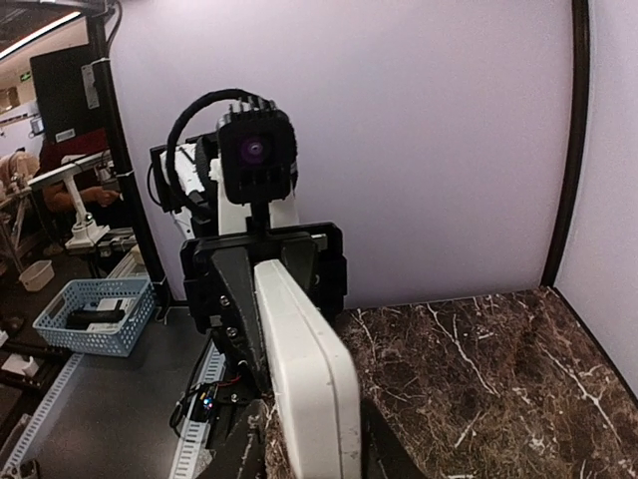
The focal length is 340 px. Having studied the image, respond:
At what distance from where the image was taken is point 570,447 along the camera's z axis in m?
0.37

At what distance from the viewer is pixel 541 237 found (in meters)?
0.72

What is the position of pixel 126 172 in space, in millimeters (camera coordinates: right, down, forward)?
(-400, -148, 662)

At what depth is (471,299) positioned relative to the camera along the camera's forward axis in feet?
2.42

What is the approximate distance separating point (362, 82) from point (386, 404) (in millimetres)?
578

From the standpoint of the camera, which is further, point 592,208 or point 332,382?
point 592,208

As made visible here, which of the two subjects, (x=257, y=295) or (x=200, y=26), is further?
(x=200, y=26)

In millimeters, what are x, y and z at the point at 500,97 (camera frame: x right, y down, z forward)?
(391, -292, 583)

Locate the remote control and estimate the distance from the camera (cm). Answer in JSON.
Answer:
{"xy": [300, 349], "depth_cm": 7.8}

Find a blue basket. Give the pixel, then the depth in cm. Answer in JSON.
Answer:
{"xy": [95, 314], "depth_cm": 76.0}

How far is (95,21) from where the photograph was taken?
0.50 metres

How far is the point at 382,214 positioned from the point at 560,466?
23.29 inches

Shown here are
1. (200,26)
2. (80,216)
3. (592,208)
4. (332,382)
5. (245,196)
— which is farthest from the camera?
(80,216)

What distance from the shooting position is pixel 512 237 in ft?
2.38

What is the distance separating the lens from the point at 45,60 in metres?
0.56

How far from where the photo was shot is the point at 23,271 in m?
2.52

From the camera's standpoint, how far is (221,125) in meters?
0.16

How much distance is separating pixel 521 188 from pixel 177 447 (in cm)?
86.9

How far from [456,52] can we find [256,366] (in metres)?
0.66
